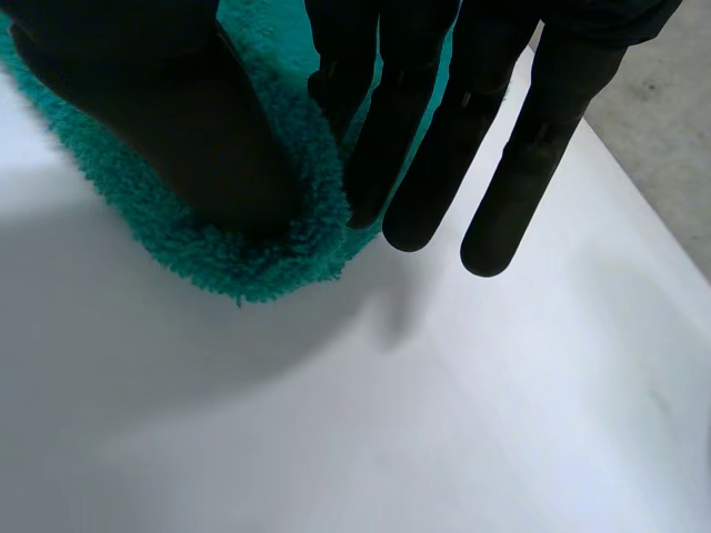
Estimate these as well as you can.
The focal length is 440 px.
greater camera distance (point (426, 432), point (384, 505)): point (426, 432)
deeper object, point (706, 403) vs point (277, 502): point (706, 403)
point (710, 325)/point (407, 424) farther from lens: point (710, 325)
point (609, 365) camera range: 25.1 cm
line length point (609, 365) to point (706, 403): 13.5 cm
